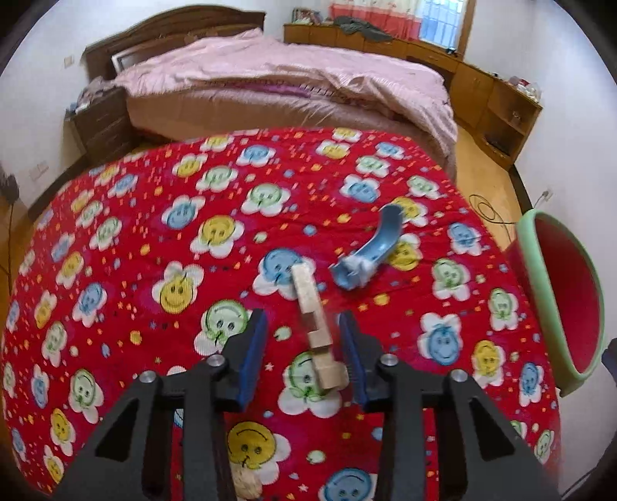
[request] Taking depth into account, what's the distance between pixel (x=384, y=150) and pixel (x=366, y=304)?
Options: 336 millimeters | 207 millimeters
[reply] 207 millimeters
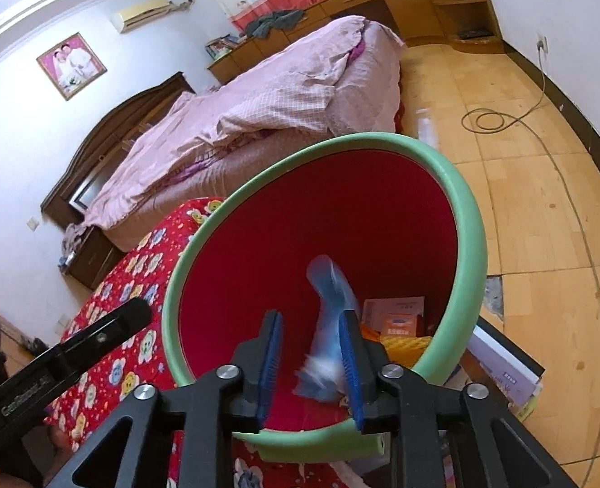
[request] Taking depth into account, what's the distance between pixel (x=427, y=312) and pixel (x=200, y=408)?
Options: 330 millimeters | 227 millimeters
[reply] 330 millimeters
